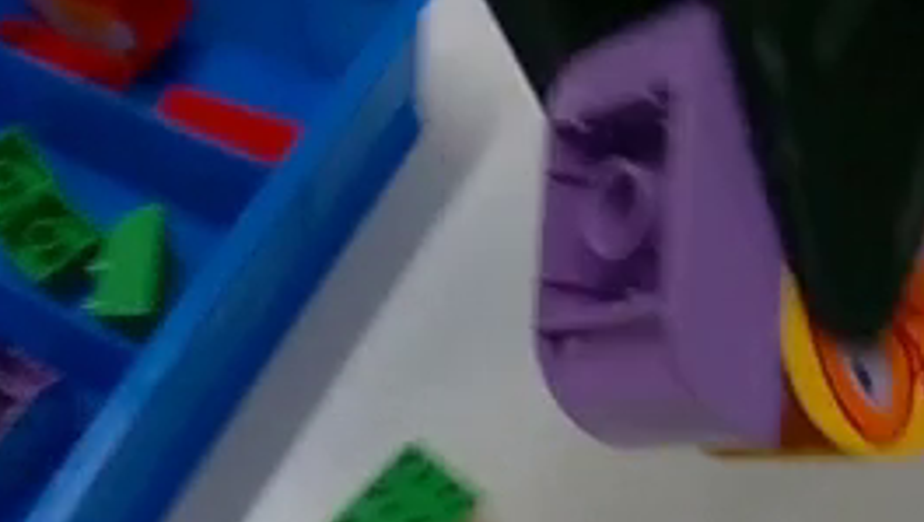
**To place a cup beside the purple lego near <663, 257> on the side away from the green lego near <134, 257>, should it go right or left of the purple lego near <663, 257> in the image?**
right

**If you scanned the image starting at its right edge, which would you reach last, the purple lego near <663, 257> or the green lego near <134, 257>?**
the green lego

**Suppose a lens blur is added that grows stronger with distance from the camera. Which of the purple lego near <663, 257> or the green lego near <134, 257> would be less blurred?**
the purple lego

